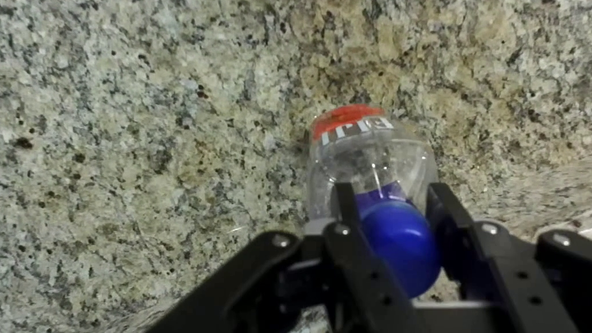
**How far are the spot at x=72, y=186 and the spot at x=196, y=126 from each other?
(A) 5 cm (B) 11 cm**
B

**What distance is the spot at x=485, y=103 from the camera at?
(A) 18 cm (B) 31 cm**
B

**Along the viewing direction, how far away is the spot at x=22, y=288?
(A) 35 cm (B) 19 cm**
A

**camera to the spot at x=436, y=42 distance pls
(A) 30 cm (B) 64 cm**
A

**Of the spot at x=387, y=241 and the spot at x=324, y=39, which lies nearer to the camera?
(A) the spot at x=324, y=39 (B) the spot at x=387, y=241**
B

**Find the real distance, not the image one, between the spot at x=485, y=103 and the spot at x=387, y=241.
(A) 21 cm (B) 34 cm (C) 54 cm**
A

